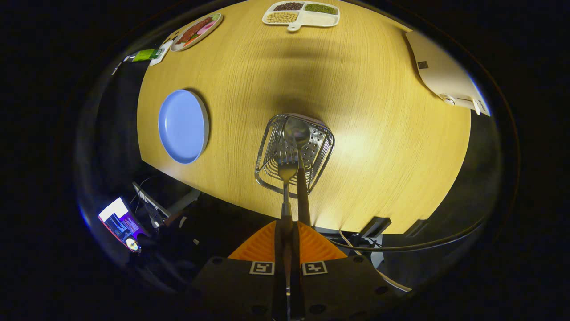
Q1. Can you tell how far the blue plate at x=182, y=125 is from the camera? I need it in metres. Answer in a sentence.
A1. From the viewpoint of this photo, the blue plate at x=182, y=125 is 0.293 metres away.

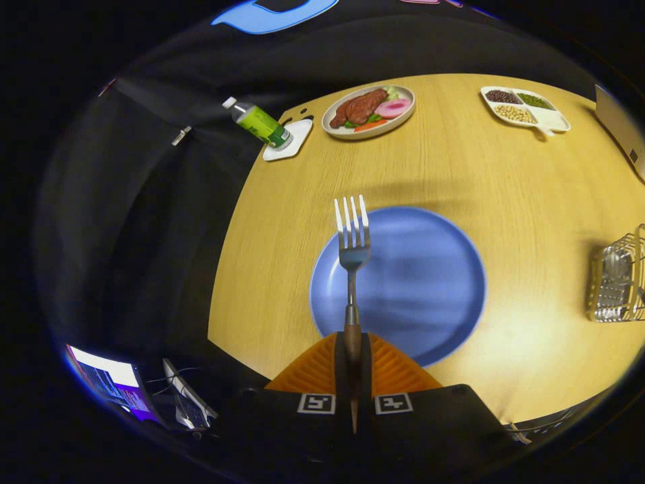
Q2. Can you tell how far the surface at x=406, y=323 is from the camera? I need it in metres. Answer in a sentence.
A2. From the viewpoint of this photo, the surface at x=406, y=323 is 0.218 metres away.

